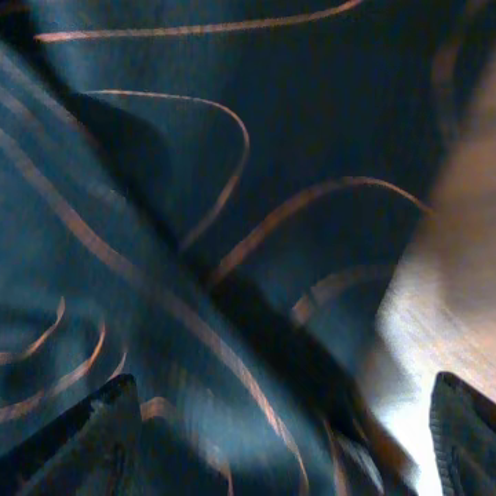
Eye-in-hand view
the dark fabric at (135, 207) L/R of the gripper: left
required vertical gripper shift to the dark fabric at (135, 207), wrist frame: up: 31 millimetres
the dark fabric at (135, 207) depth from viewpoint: 120 millimetres
